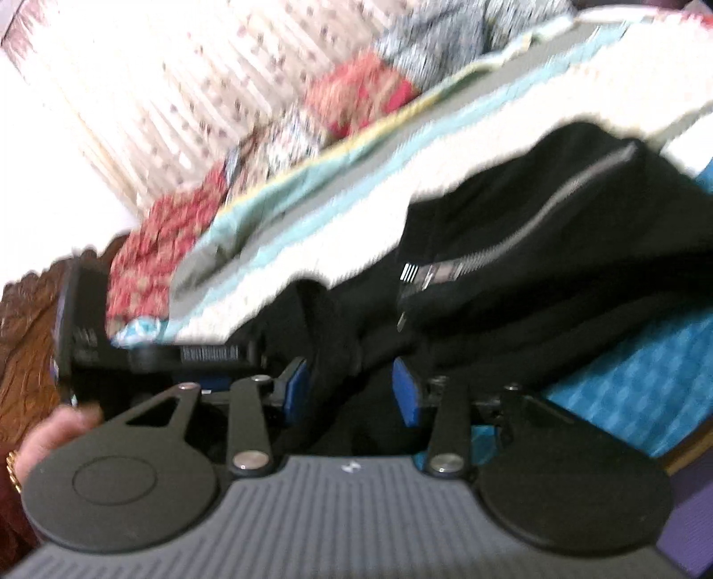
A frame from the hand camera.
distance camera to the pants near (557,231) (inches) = 5
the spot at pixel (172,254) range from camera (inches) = 40
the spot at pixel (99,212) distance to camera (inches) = 51
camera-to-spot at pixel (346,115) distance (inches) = 27
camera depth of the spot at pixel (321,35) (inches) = 42
